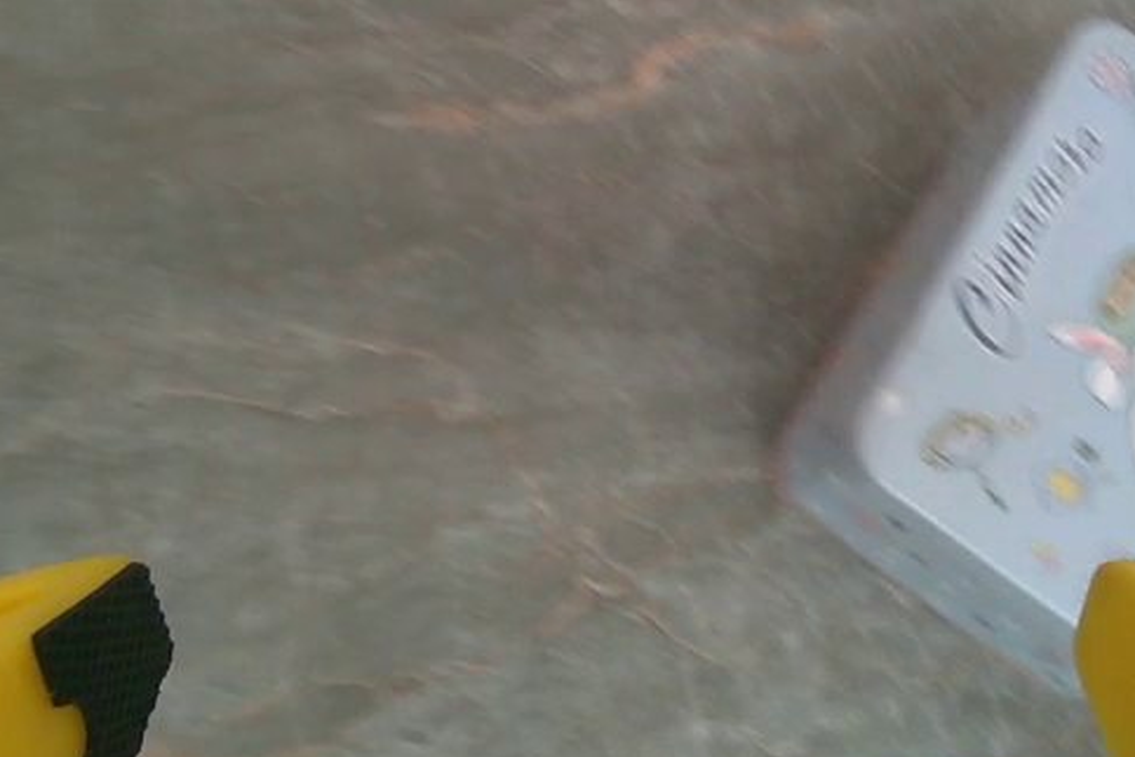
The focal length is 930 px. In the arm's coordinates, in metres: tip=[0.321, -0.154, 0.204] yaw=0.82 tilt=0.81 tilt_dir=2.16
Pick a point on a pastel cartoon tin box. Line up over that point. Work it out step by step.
Pastel cartoon tin box: at (1096, 365)
Where the gripper would land: (472, 590)
Error right in the picture ≈ 0.161 m
Error up in the picture ≈ 0.057 m
Picture right, in the arm's axes = (cos(yaw), sin(yaw)) = (cos(0.82), sin(0.82)) = (0.682, 0.731)
Picture up, in the arm's axes = (-sin(yaw), cos(yaw)) = (-0.731, 0.682)
Move = error right × picture right + error up × picture up = 0.161 × (0.682, 0.731) + 0.057 × (-0.731, 0.682) = (0.068, 0.157) m
Target = tip + move = (0.321, -0.154) + (0.068, 0.157) = (0.389, 0.003) m
Distance to move = √(0.068² + 0.157²) = 0.171 m
Lined up already (within 0.02 m)? 0.171 ≥ 0.02, so no
